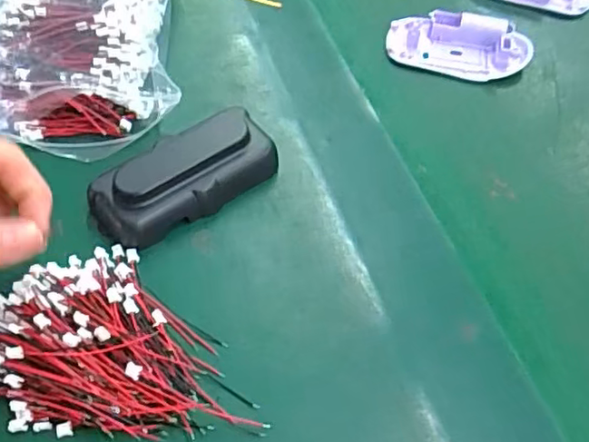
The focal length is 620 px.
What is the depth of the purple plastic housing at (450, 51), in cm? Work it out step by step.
Endpoints: (387, 32), (533, 56)
Physical size ≈ 10.5 cm
Apparent size = sqrt((533 - 387)^2 + (56 - 32)^2) = 148 px
Depth = focal length * physical size / apparent size = 620 * 10.5 / 148 = 44.0 cm
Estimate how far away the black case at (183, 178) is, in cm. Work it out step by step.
Endpoints: (96, 224), (269, 135)
Physical size ≈ 11.1 cm
Apparent size = sqrt((269 - 96)^2 + (224 - 135)^2) = 195 px
Depth = focal length * physical size / apparent size = 620 * 11.1 / 195 = 35.3 cm
